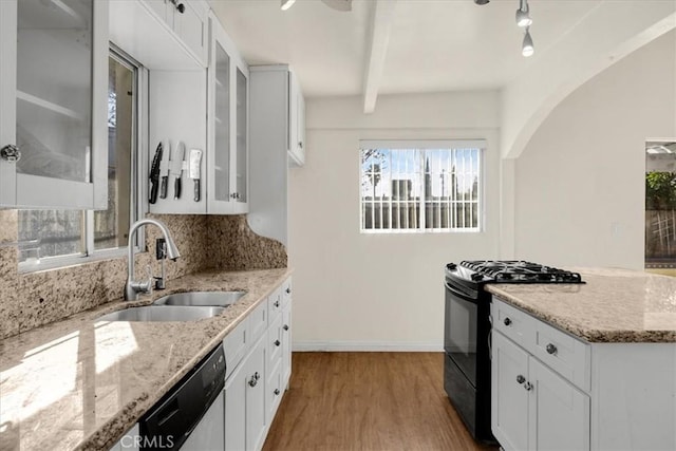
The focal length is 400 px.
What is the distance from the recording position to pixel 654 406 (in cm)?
133

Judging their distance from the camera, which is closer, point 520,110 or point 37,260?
point 37,260

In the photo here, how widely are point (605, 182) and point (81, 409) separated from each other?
14.6ft

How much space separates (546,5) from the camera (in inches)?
88.9

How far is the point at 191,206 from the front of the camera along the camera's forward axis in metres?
2.12

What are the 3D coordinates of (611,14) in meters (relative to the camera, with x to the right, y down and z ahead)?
(1.52, -1.17, 2.23)

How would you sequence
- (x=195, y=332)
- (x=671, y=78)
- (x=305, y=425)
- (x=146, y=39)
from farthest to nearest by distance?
(x=671, y=78) > (x=305, y=425) > (x=146, y=39) > (x=195, y=332)

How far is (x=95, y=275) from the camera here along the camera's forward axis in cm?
171

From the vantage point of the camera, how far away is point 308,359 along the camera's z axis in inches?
147

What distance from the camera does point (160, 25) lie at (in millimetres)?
1627

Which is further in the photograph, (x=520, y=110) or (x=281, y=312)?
(x=520, y=110)

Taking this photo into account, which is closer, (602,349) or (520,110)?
(602,349)

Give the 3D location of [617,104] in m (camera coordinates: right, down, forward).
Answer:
(2.68, -1.17, 3.86)

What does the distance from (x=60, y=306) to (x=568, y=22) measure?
10.0 feet

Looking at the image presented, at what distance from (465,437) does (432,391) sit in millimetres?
657

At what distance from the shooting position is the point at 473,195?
4070 mm

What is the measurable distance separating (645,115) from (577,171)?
0.84 meters

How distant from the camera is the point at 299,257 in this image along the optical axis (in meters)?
3.97

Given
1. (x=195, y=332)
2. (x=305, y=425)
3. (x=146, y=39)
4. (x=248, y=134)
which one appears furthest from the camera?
(x=248, y=134)

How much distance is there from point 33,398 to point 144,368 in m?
0.21

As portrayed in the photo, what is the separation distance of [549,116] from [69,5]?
397 centimetres

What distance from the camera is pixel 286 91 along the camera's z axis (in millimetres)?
2996

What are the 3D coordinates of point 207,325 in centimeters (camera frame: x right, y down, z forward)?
(-43, 33, 132)
